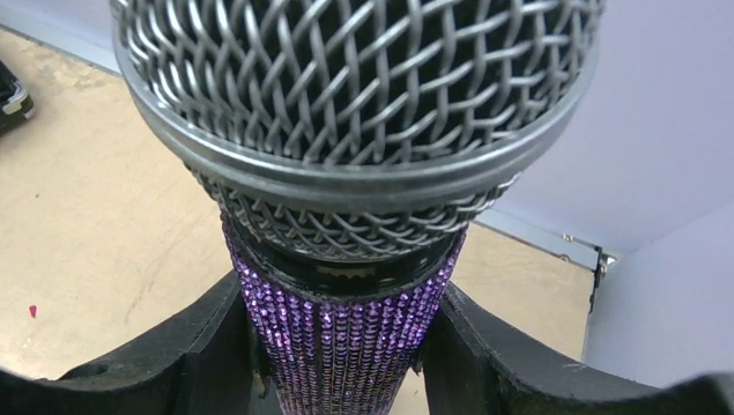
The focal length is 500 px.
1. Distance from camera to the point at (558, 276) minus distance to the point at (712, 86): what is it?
Approximately 164 millimetres
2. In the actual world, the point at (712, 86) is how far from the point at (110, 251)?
Approximately 480 millimetres
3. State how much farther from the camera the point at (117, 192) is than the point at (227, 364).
Approximately 364 millimetres
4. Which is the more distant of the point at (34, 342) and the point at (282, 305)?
The point at (34, 342)
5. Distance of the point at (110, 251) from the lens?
Approximately 430 millimetres
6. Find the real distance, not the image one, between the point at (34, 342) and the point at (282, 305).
Approximately 406 millimetres
